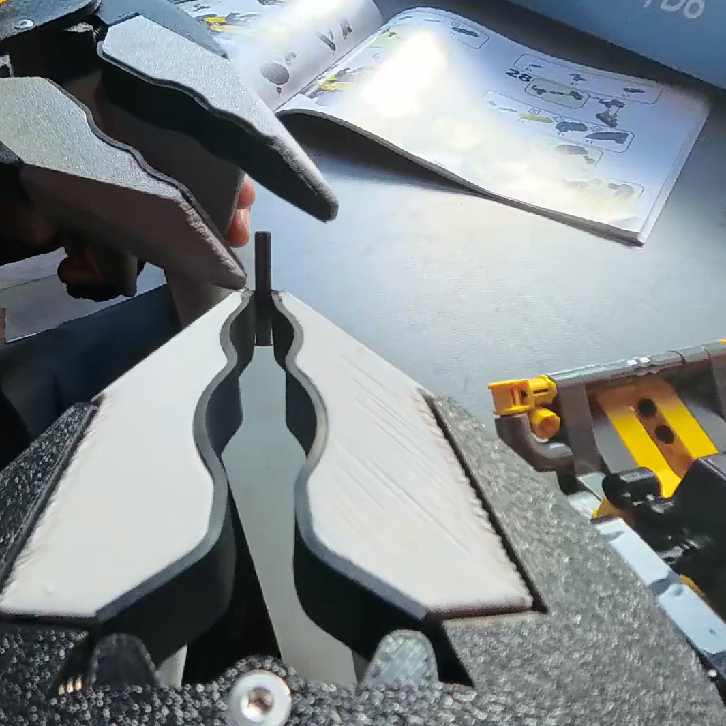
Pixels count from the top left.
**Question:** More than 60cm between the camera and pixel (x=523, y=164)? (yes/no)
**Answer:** no

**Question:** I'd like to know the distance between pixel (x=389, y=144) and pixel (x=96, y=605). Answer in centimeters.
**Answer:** 23.7cm

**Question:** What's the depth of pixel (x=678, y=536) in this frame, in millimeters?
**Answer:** 117mm

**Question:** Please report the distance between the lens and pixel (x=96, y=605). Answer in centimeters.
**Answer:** 6.0cm

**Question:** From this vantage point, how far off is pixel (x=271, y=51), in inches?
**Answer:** 11.3in

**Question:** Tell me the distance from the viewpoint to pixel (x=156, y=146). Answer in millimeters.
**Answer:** 178mm

